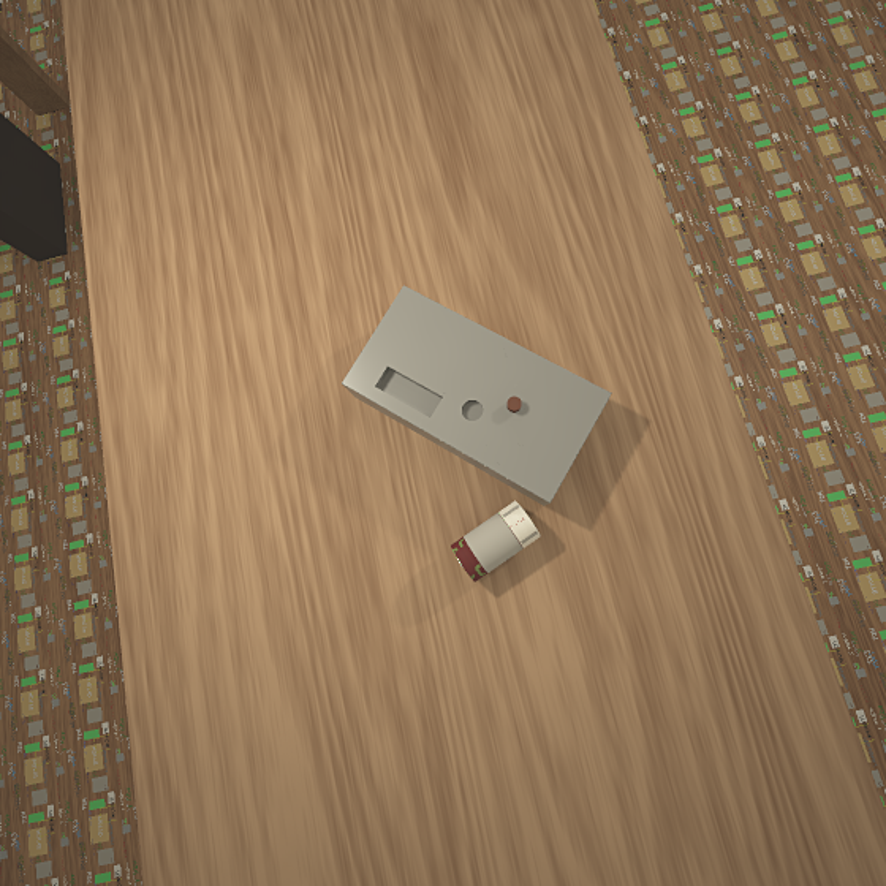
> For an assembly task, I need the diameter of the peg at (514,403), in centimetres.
1
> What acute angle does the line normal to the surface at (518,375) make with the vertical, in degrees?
0
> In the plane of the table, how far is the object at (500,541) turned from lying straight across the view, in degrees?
34
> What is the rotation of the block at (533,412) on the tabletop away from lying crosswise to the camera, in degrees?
31
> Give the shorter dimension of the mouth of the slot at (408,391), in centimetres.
2
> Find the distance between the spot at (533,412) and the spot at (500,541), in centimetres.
10
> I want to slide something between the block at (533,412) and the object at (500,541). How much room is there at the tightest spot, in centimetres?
1
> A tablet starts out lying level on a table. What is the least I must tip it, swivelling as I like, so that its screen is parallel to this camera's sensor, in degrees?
11
